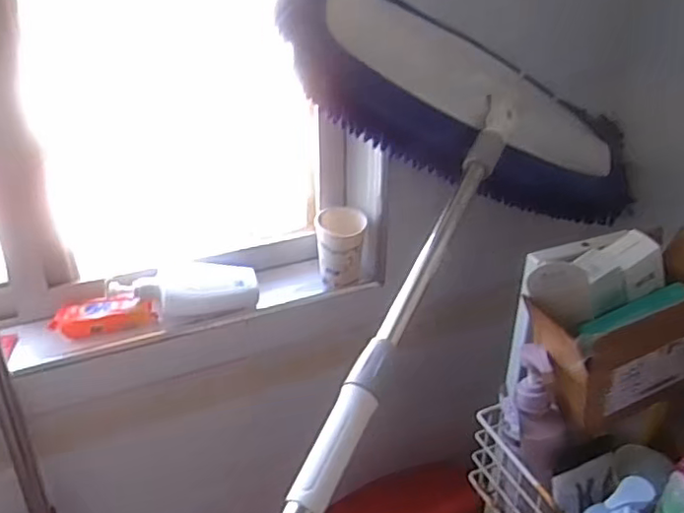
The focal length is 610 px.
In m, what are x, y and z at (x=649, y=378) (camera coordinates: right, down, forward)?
(0.326, 0.130, 0.645)

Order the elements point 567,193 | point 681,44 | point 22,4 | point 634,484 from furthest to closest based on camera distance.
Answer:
point 567,193
point 22,4
point 681,44
point 634,484

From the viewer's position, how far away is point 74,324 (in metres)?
0.723

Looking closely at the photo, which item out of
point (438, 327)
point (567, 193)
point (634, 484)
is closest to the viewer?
point (634, 484)

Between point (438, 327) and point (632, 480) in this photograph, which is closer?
point (632, 480)

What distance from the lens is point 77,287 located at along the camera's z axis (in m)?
0.755

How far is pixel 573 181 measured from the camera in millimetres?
826

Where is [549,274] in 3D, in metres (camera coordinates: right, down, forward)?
(0.210, 0.018, 0.611)

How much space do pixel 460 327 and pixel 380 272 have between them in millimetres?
158

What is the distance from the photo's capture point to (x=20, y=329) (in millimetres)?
722

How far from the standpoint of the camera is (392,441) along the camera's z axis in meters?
0.940

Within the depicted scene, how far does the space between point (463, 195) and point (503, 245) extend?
9.54 inches

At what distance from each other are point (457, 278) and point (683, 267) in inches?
11.90

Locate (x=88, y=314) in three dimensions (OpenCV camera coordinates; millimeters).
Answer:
(-306, 70, 730)

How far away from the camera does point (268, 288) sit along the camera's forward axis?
87.3 cm

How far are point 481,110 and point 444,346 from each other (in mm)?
369

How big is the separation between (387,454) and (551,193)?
1.513 ft

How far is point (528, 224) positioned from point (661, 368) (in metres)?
0.272

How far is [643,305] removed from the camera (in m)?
0.631

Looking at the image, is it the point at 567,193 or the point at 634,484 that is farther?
the point at 567,193

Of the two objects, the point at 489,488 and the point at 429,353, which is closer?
the point at 489,488

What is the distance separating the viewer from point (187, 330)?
77.5 cm

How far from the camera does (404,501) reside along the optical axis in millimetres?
923
